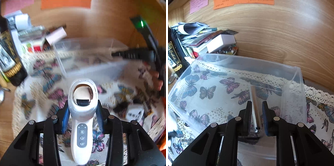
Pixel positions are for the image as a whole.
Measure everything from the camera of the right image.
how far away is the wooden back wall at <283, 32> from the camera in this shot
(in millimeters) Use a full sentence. Relative to the camera, the wooden back wall at <283, 32> sits at a depth of 169 mm.
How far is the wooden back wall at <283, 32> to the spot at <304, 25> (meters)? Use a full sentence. From the wooden back wall at <283, 32> to the spot at <304, 25> it is 0.063 m.
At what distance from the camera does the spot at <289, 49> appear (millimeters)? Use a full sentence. From the viewpoint of this photo, the spot at <289, 49> is 199 mm away.
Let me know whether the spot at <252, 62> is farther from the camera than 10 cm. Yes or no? yes
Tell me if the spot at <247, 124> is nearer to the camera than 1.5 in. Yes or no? no
